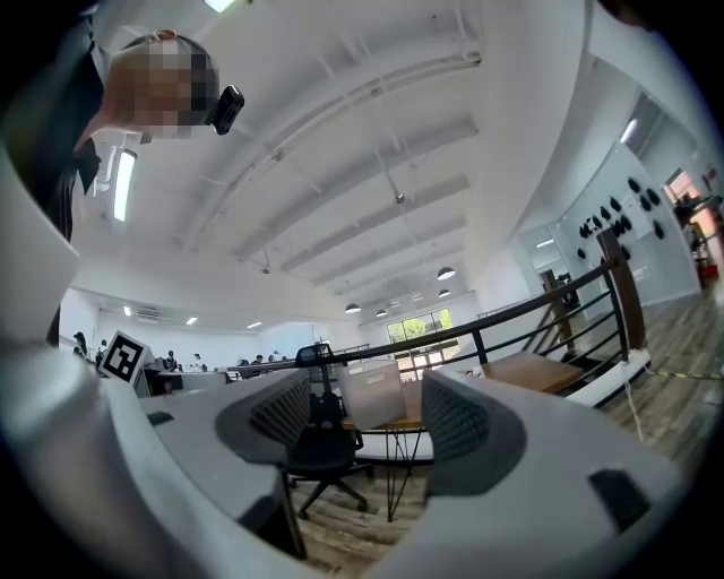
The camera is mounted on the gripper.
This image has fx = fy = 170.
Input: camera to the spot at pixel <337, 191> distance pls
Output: 273.4 cm.
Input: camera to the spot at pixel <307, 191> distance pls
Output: 271.9 cm.
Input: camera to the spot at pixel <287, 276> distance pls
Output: 545.4 cm.
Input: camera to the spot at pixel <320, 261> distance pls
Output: 517.6 cm.
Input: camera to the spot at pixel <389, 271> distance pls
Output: 639.8 cm.
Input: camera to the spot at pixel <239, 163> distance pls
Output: 168.8 cm.
